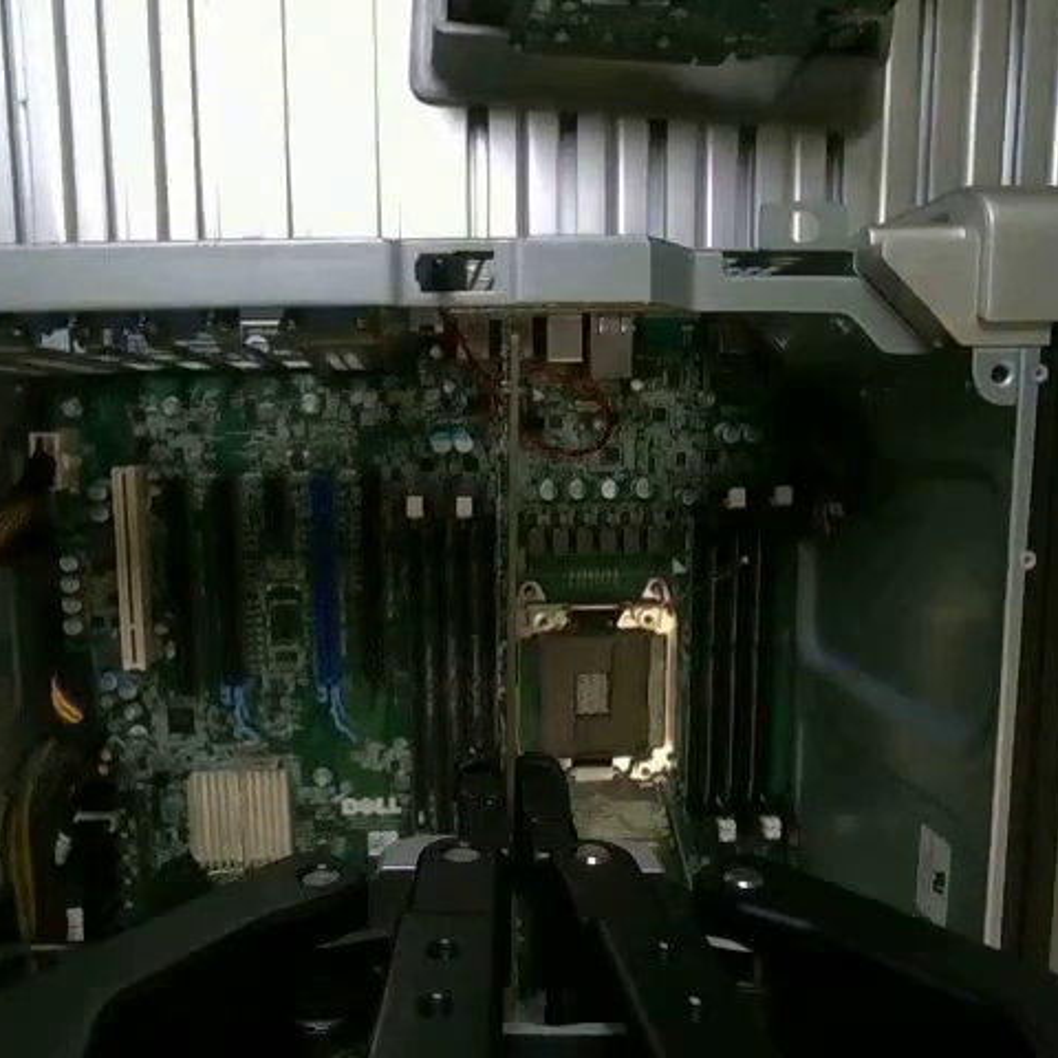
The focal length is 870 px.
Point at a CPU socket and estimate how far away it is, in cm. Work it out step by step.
Pixel: (605, 655)
Edge pixels: (597, 602), (597, 768)
Apparent span = 768 - 602 = 166 px
Physical span ~ 7.5 cm
Distance = focal length * physical span / apparent span = 870 * 7.5 / 166 = 39.3 cm
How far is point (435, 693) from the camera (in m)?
0.38
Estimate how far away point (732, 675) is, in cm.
38.8
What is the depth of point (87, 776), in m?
0.38
